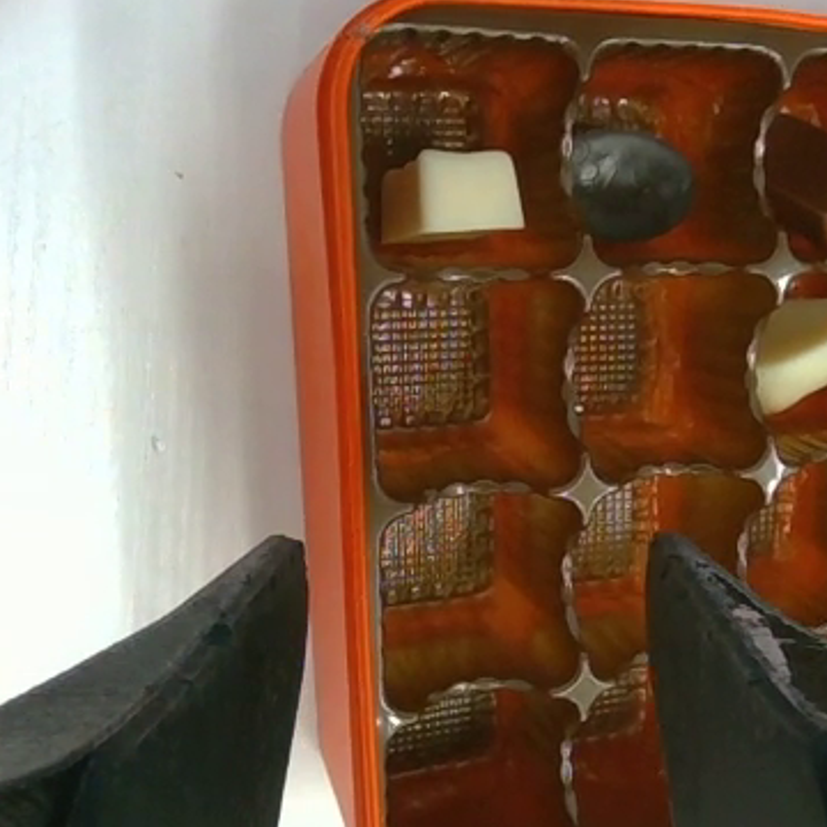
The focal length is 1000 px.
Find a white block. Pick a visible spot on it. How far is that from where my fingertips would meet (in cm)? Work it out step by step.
Where the fingertips would meet: pixel (473, 555), depth ~ 14.9 cm
White block: pixel (453, 191), depth ~ 18.8 cm
Ahead = object depth - fingertip depth = 18.8 - 14.9 = 3.9 cm
Right of the fingertips ~ -0.4 cm
Down from the fingertips ~ -6.4 cm
Total distance = sqrt(ahead**2 + right**2 + down**2) = sqrt(3.9**2 + (-0.4)**2 + (-6.4)**2) = 7.5 cm
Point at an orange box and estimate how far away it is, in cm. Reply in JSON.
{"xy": [446, 341], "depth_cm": 22.4}
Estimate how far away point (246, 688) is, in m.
0.11
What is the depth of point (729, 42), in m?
0.19
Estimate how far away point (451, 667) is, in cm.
21.8
